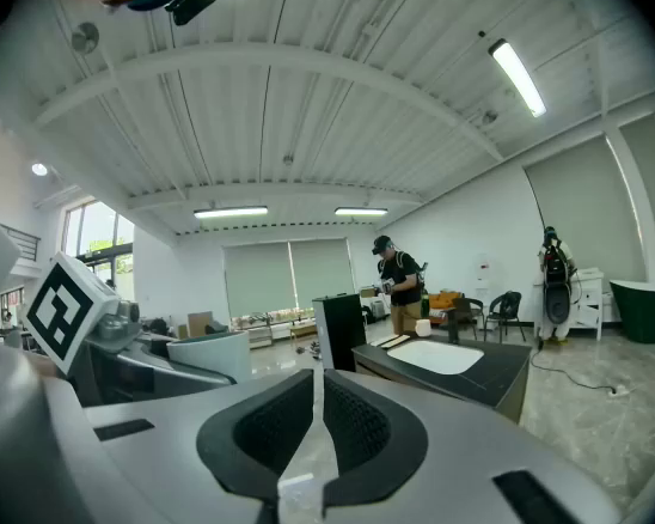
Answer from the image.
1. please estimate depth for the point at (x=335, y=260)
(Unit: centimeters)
488.9 centimeters
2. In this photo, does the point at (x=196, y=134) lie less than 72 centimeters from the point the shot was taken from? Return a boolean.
false
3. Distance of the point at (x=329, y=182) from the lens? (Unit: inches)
112.0 inches
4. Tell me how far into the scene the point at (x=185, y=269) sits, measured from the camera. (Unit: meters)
3.480 meters
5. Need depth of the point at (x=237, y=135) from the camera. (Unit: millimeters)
1579 millimeters
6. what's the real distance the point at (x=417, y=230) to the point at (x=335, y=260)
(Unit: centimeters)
221.8 centimeters
